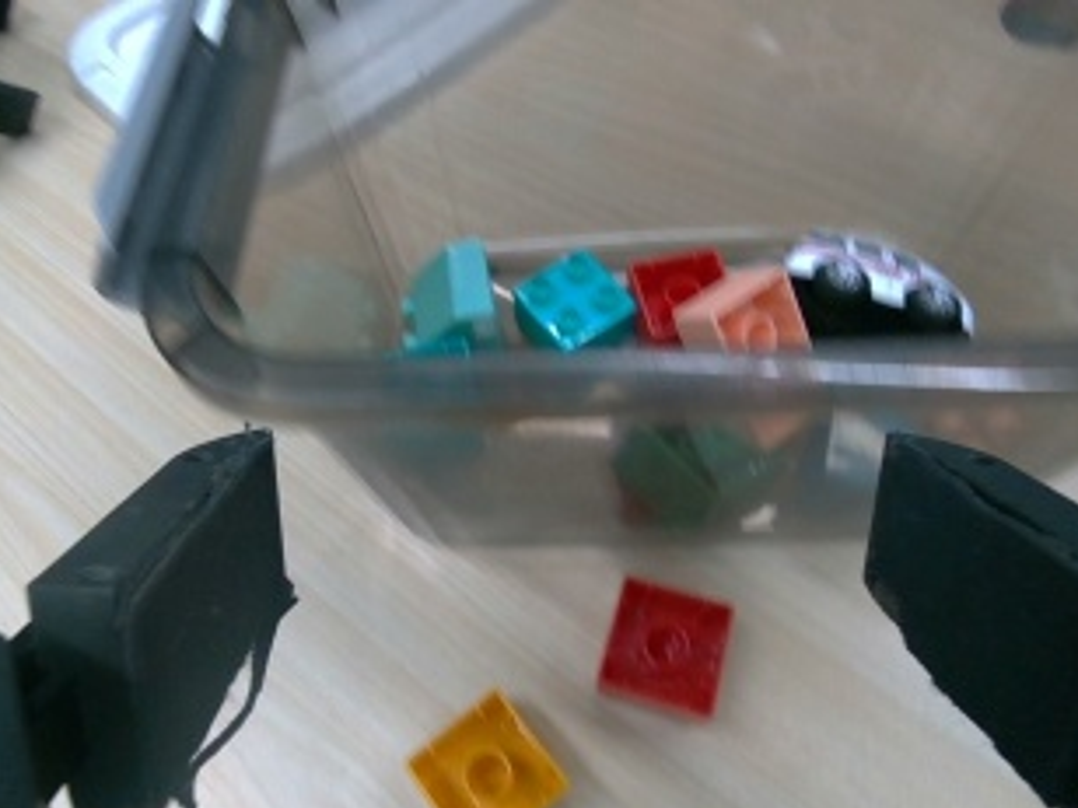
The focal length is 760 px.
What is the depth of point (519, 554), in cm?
24.9
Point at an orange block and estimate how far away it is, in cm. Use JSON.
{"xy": [740, 316], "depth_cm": 23.7}
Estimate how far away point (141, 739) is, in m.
0.066
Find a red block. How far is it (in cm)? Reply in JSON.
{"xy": [670, 631], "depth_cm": 21.5}
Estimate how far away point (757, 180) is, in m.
0.318
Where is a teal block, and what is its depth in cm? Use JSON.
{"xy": [572, 302], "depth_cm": 26.5}
